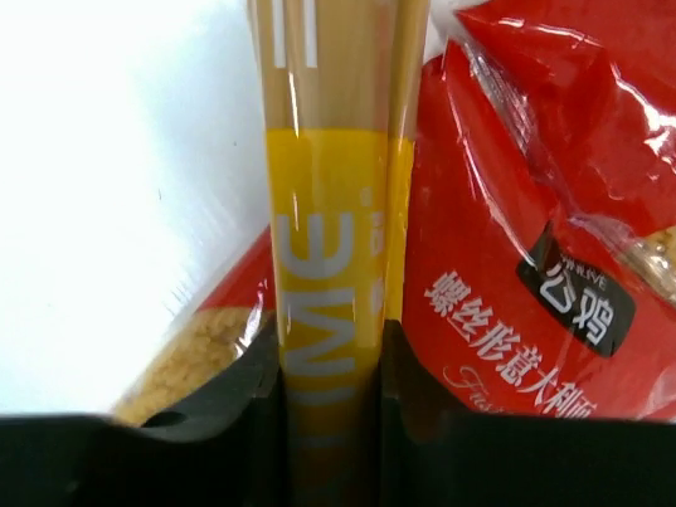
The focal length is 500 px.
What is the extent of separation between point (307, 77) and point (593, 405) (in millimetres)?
144

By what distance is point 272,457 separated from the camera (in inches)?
3.72

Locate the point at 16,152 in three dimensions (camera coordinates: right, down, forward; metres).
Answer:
(-0.097, -0.030, 0.153)

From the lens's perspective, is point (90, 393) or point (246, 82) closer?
point (246, 82)

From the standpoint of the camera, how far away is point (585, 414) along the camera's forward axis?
0.547 ft

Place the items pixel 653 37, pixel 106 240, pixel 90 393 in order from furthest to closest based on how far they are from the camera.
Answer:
pixel 90 393 → pixel 106 240 → pixel 653 37

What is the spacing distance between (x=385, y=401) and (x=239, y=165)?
4.24 inches

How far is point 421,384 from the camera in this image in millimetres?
90

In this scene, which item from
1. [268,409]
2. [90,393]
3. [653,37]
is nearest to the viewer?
[268,409]

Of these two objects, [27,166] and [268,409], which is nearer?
[268,409]

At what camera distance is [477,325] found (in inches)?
5.91

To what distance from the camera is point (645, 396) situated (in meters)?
0.17

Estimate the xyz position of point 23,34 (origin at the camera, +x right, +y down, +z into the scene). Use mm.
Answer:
(-88, -61, 141)

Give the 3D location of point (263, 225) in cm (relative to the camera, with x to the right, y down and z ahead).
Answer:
(-2.6, -1.0, 17.5)

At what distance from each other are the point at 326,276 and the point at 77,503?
0.203ft

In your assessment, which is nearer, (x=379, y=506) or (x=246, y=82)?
(x=379, y=506)

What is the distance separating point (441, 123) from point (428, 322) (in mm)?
61

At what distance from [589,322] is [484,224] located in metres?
0.05

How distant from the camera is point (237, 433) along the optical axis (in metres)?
0.07

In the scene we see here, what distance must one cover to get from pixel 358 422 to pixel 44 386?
0.462 feet

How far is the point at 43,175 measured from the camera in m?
0.16

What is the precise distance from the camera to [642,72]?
14.0 centimetres

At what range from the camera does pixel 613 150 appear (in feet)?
0.50
